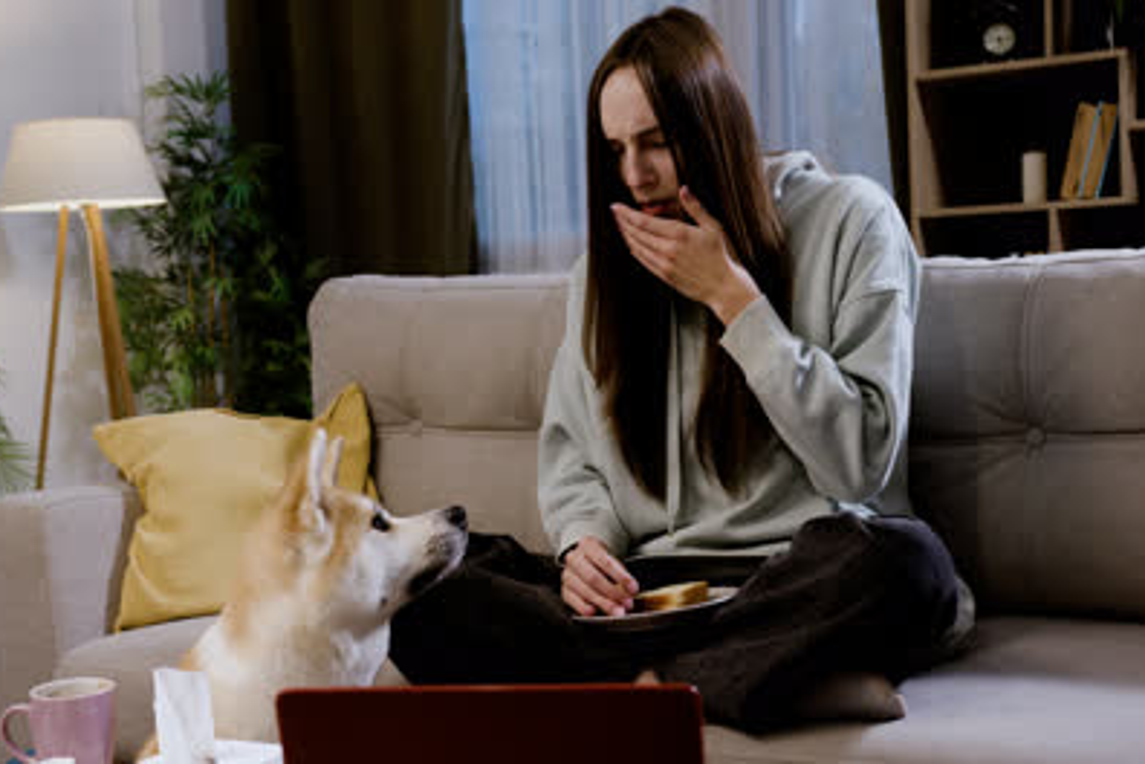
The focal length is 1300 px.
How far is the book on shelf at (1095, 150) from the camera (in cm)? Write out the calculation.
Endpoints: (1100, 101), (1080, 200)
Physical size ≈ 23.3 cm
Apparent size = √((1100 - 1080)² + (200 - 101)²) = 101 px
Distance from the camera = focal length · physical size / apparent size = 1300 · 23.3 / 101 = 299.9 cm
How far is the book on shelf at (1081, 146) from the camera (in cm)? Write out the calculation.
Endpoints: (1090, 103), (1070, 201)
Physical size ≈ 23.2 cm
Apparent size = √((1090 - 1070)² + (201 - 103)²) = 100 px
Distance from the camera = focal length · physical size / apparent size = 1300 · 23.2 / 100 = 301.6 cm
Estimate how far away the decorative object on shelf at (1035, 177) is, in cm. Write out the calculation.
Endpoints: (1034, 150), (1033, 204)
Physical size ≈ 13.0 cm
Apparent size = √((1034 - 1033)² + (204 - 150)²) = 54 px
Distance from the camera = focal length · physical size / apparent size = 1300 · 13.0 / 54 = 313.0 cm
